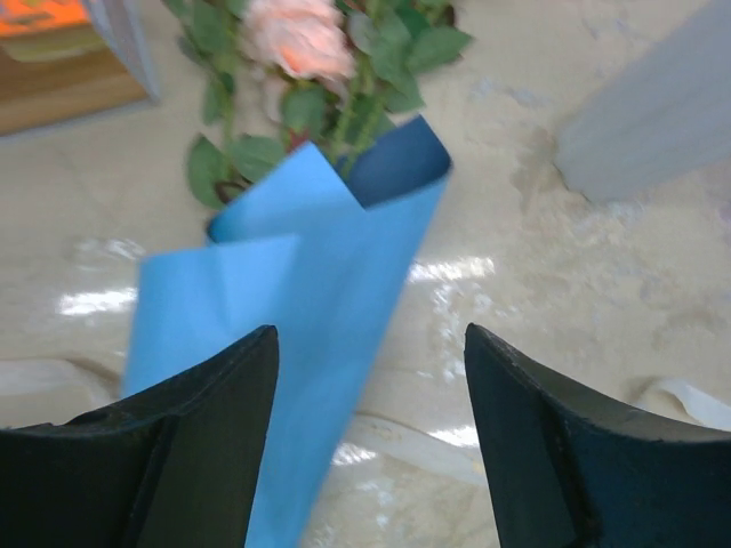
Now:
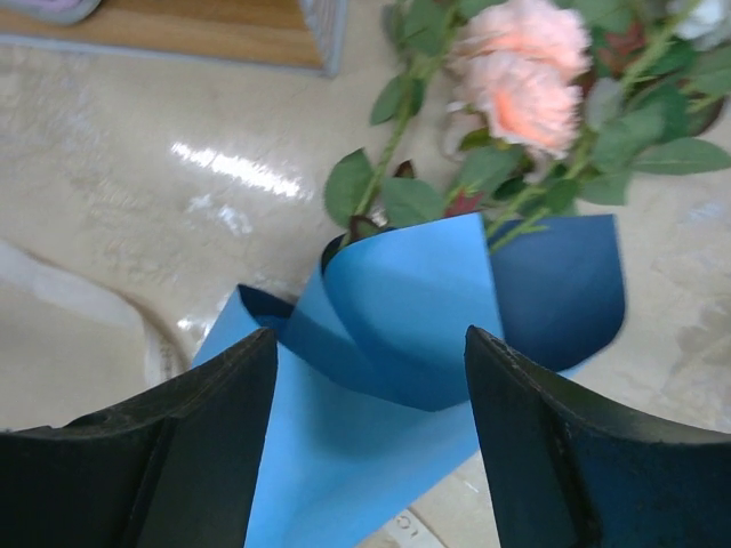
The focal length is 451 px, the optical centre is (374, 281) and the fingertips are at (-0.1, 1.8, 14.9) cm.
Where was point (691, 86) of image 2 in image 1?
[419, 3]
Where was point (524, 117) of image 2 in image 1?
[306, 53]
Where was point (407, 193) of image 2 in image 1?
[251, 151]
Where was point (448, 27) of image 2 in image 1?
[231, 28]
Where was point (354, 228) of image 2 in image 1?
[221, 194]
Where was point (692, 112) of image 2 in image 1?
[433, 21]
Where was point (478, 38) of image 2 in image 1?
[252, 22]
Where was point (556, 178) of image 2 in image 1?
[360, 101]
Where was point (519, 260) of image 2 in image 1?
[368, 173]
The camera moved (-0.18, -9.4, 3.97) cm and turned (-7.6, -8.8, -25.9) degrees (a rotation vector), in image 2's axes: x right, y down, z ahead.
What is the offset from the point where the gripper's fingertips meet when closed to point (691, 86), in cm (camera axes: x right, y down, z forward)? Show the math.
Same point in image 1: (419, 3)
Lens distortion: small
Corrected for the turn = (419, 3) rotated by (7.6, 8.8, 25.9) degrees = (647, -30)
Disparity in y = -30 − 86 = -116 px
Pixels from centre = -30 − 281 = -311 px
Depth = (focal length × move down − pixels from centre × move ahead) / disparity = (451 × (-9.4) − (-311) × 3.97) / (-116) = (-4239.4 − (-1234.67)) / (-116) = -3004.73 / (-116) = 25.9 cm
Right of the camera ≈ 18.5 cm
Down from the camera ≈ -11.4 cm
From the fingertips = (right, down, depth) − fingertips = (18.5, -11.4, 25.9) − (-0.1, 1.8, 14.9) = (18.6, -13.2, 11.0) cm
Is that point where the fingertips would close? no
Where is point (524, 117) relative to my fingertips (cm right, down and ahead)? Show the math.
Same point in image 1: (306, 53)
Lens distortion: small
Corrected for the turn = (306, 53) rotated by (7.6, 8.8, 25.9) degrees = (501, -20)
Disparity in y = -20 − 117 = -137 px
Pixels from centre = -20 − 281 = -301 px
Depth = (focal length × move down − pixels from centre × move ahead) / disparity = (451 × (-9.4) − (-301) × 3.97) / (-137) = (-4239.4 − (-1194.97)) / (-137) = -3044.43 / (-137) = 22.2 cm
Right of the camera = (x − centre x) × depth / focal length = (524 − 374) × 22.2 / 451 = 7.4 cm
Down from the camera = (y − centre y) × depth / focal length = (117 − 281) × 22.2 / 451 = -8.1 cm
From the fingertips = (right, down, depth) − fingertips = (7.4, -8.1, 22.2) − (-0.1, 1.8, 14.9) = (7.5, -9.9, 7.3) cm
Is that point where the fingertips would close? no
